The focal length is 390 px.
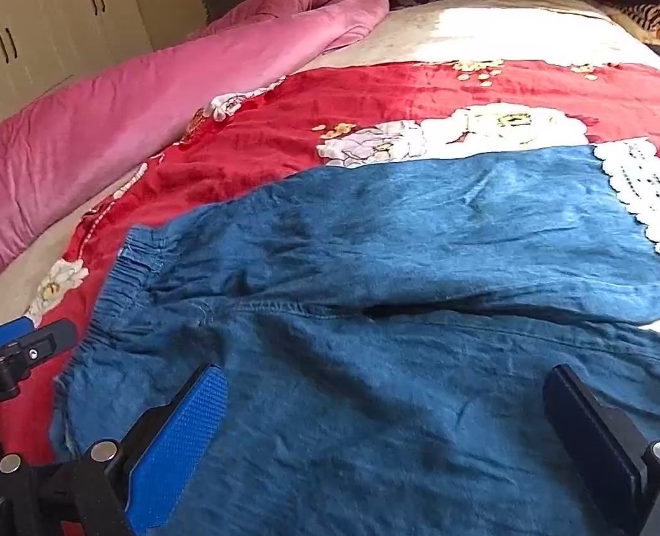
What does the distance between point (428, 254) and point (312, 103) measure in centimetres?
39.4

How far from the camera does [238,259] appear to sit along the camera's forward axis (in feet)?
1.023

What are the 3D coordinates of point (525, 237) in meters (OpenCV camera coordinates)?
(0.134, -0.021, 0.245)

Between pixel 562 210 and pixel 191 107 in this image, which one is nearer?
pixel 562 210

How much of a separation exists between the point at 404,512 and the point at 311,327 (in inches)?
4.44

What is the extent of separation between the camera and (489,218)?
273 mm

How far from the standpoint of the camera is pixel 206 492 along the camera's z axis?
186mm

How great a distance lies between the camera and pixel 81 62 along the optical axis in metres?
1.952

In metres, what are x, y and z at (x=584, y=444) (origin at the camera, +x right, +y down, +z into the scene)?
(0.060, 0.044, 0.073)

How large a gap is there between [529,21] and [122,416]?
1.146 metres

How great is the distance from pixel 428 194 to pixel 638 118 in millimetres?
302

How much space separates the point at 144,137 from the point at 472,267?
25.38 inches

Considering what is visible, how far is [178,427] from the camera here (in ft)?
0.285

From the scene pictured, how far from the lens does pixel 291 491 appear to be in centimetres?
17.7

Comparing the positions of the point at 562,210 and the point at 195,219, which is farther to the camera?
the point at 195,219

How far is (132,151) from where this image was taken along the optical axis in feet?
2.074

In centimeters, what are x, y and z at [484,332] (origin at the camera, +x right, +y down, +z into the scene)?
(8.4, 3.6, 20.0)

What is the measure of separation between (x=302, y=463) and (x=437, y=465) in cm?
6.9

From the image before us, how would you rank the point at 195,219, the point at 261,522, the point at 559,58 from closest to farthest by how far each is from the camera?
the point at 261,522
the point at 195,219
the point at 559,58

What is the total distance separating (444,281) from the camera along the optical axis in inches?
8.45

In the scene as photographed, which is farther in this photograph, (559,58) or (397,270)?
(559,58)

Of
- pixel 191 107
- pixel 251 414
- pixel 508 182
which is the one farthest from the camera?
pixel 191 107

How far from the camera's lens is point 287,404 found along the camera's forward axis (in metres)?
0.208
